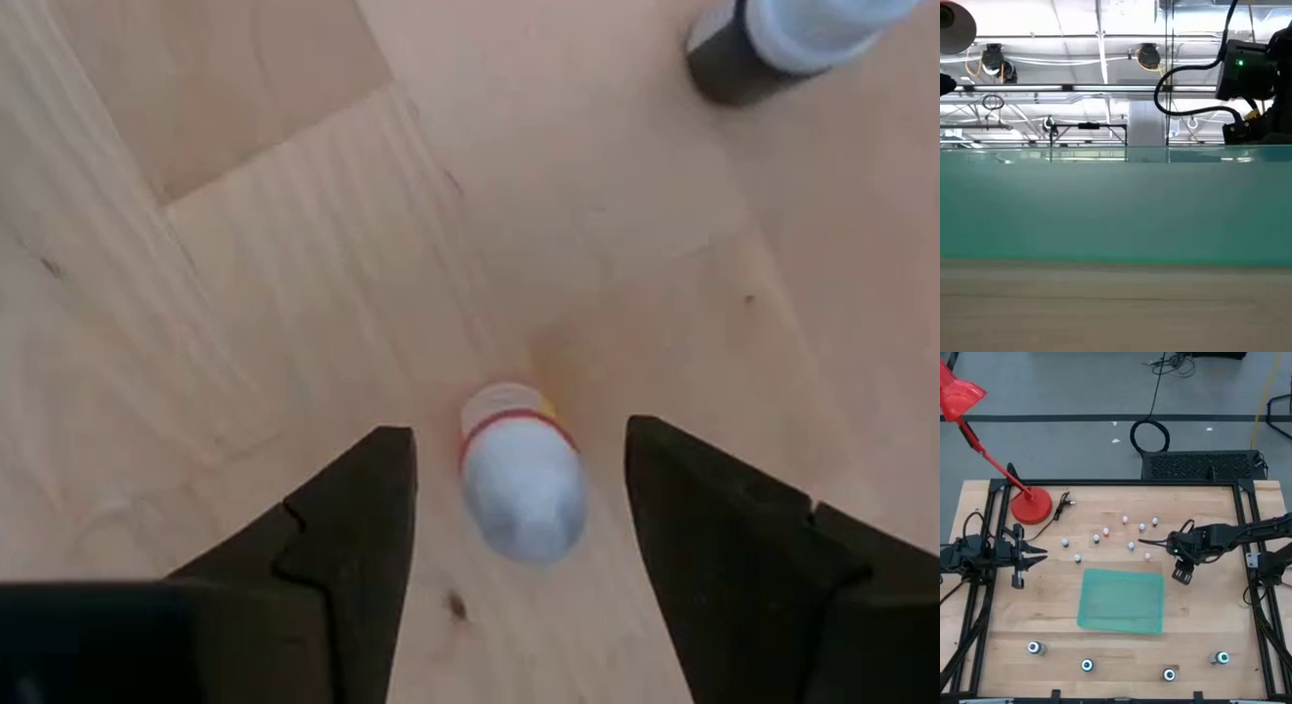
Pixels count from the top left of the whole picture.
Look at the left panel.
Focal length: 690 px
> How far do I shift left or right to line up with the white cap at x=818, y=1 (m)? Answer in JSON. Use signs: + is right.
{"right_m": 0.034}
